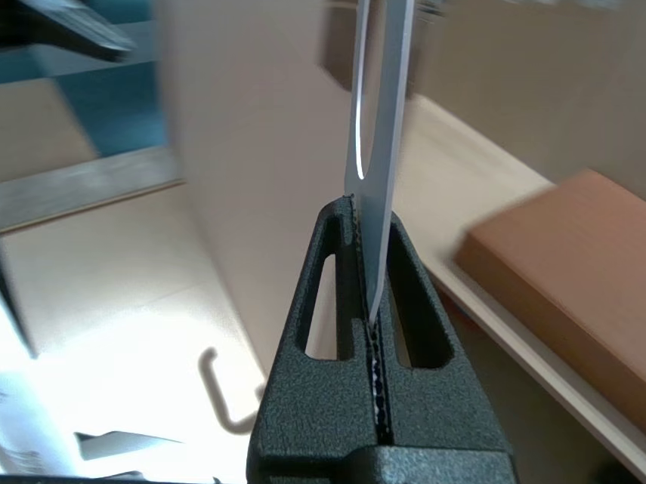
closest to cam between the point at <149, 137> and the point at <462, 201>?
point at <462, 201>
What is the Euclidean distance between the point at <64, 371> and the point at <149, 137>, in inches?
34.8
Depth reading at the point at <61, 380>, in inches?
44.9
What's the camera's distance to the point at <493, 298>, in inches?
35.1
